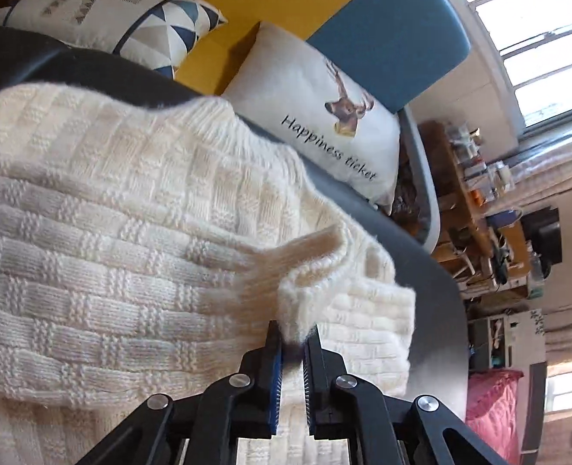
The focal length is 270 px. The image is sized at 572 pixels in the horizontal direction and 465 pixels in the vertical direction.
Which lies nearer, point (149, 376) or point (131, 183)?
point (149, 376)

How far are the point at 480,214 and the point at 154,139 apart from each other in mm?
1389

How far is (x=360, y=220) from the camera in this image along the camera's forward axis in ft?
1.055

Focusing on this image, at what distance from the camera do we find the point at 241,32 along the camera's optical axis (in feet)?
1.766

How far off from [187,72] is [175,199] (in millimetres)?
460

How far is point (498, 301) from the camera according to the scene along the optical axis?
2.022 metres

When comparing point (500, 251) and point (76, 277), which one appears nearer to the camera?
point (76, 277)

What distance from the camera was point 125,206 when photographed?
0.140 metres

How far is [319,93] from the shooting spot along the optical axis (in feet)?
1.697

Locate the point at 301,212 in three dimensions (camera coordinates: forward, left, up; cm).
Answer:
(23.2, -1.3, 1.8)

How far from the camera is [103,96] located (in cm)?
14.0

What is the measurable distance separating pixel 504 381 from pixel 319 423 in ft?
7.286

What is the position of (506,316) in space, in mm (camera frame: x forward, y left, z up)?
(1822, -2153, -760)

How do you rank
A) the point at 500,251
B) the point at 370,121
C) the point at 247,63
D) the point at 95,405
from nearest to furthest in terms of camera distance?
the point at 95,405 → the point at 247,63 → the point at 370,121 → the point at 500,251

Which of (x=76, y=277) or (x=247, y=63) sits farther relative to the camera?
(x=247, y=63)

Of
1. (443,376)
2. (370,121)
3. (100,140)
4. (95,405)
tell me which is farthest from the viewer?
(370,121)

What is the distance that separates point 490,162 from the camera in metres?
1.151

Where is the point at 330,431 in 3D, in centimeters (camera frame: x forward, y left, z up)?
(6.0, -1.3, -5.7)

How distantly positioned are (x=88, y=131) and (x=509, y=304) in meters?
3.138

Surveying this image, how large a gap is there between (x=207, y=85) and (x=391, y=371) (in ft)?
1.954

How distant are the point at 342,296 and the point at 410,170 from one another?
0.628 m

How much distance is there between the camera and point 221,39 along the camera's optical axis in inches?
21.53

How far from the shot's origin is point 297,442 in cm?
15.7
